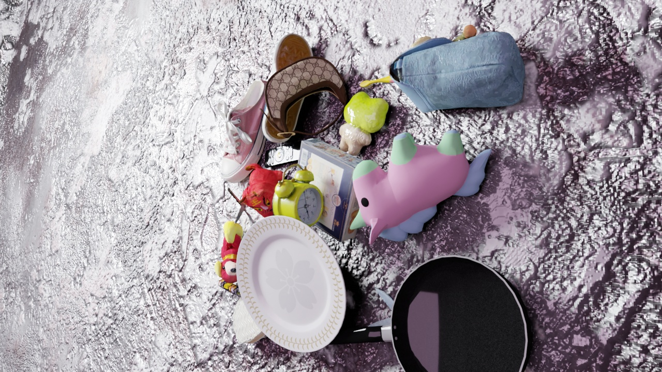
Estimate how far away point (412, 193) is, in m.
0.678
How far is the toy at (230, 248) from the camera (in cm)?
99.1
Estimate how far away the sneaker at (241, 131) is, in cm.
103.7
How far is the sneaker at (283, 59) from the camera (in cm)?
99.4
